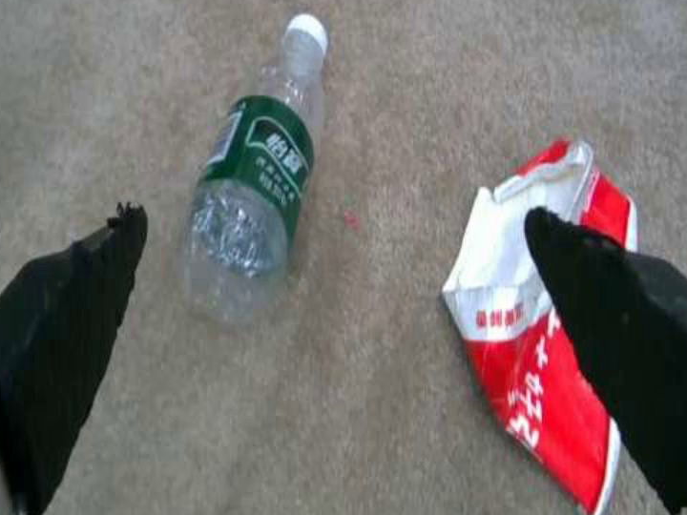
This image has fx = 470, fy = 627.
Question: For this image, determine the depth of the point at (108, 284).
Answer: It's about 95 mm away.

Question: For this image, determine the depth of the red-and-white packet at pixel (532, 378).
Answer: It's about 256 mm away.

Question: For this image, determine the depth of the point at (21, 236).
Answer: It's about 271 mm away.

Question: For this image, determine the depth of the green label at pixel (256, 177).
Answer: It's about 229 mm away.

